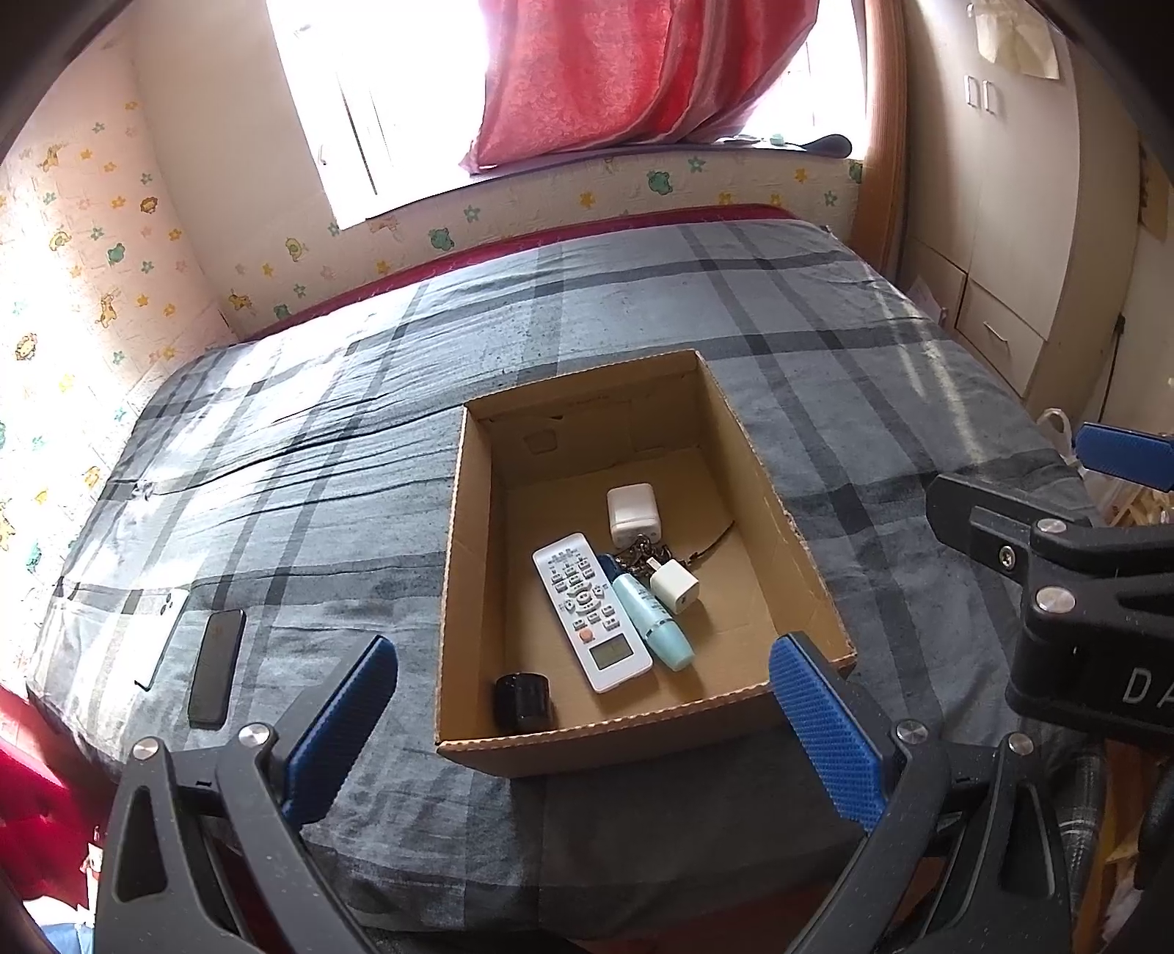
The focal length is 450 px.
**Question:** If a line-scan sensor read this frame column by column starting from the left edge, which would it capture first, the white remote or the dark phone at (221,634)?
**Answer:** the dark phone

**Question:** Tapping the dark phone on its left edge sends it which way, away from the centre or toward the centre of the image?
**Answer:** toward the centre

